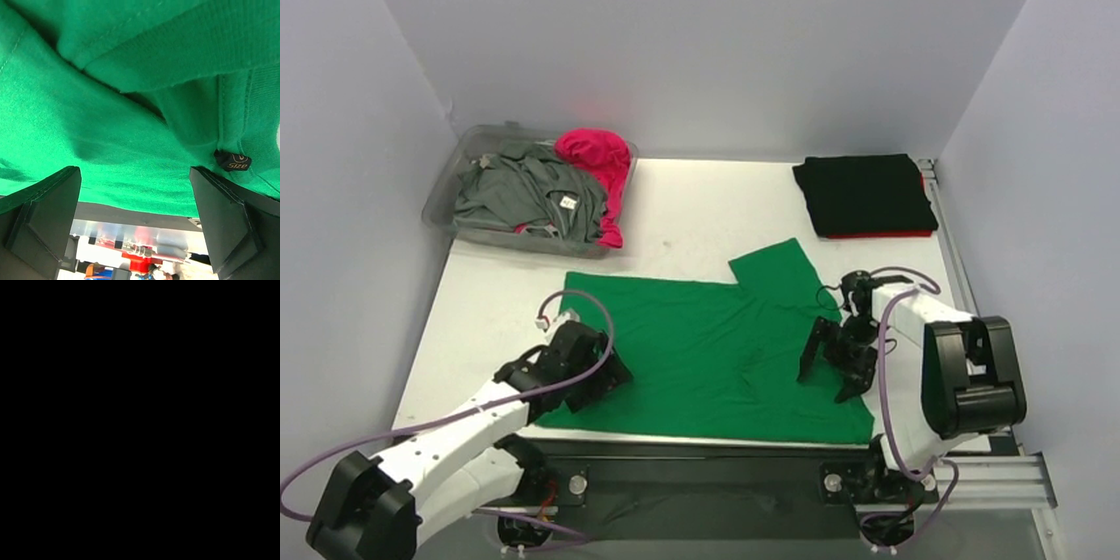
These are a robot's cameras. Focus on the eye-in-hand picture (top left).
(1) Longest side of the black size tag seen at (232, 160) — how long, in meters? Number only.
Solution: 0.018
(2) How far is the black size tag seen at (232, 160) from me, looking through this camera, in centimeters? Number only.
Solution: 11.4
